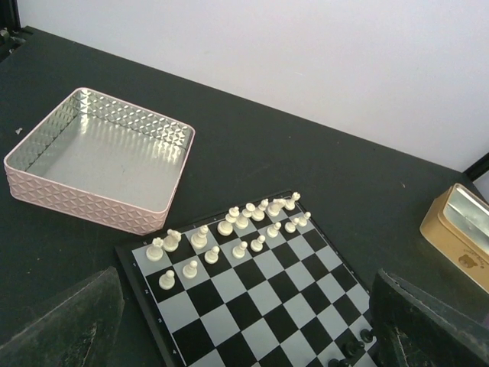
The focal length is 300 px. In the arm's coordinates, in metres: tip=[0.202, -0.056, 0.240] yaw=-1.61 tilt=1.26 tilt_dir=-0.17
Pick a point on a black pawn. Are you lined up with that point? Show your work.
Black pawn: at (365, 334)
Going straight down, the gripper lands: below the image
Error right in the image ~ 0.239 m
Error up in the image ~ 0.082 m
Image right, in the arm's axes = (cos(yaw), sin(yaw)) = (cos(-1.61), sin(-1.61)) = (-0.039, -0.999)
Image up, in the arm's axes = (-sin(yaw), cos(yaw)) = (0.999, -0.039)
Move = error right * image right + error up * image up = 0.239 * (-0.039, -0.999) + 0.082 * (0.999, -0.039) = (0.073, -0.242) m
Target = tip + move = (0.202, -0.056) + (0.073, -0.242) = (0.275, -0.298) m
Length of the move = sqrt(0.073**2 + (-0.242)**2) = 0.253 m
Lined up (within 0.02 m)? 0.253 >= 0.02, so no
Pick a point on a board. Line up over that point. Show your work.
Board: at (286, 305)
Going straight down, the gripper lands: below the image
Error right in the image ~ 0.137 m
Error up in the image ~ 0.102 m
Image right, in the arm's axes = (cos(yaw), sin(yaw)) = (cos(-1.61), sin(-1.61)) = (-0.039, -0.999)
Image up, in the arm's axes = (-sin(yaw), cos(yaw)) = (0.999, -0.039)
Move = error right * image right + error up * image up = 0.137 * (-0.039, -0.999) + 0.102 * (0.999, -0.039) = (0.097, -0.141) m
Target = tip + move = (0.202, -0.056) + (0.097, -0.141) = (0.299, -0.197) m
Length of the move = sqrt(0.097**2 + (-0.141)**2) = 0.171 m
Lined up to begin with (within 0.02 m)? 0.171 >= 0.02, so no
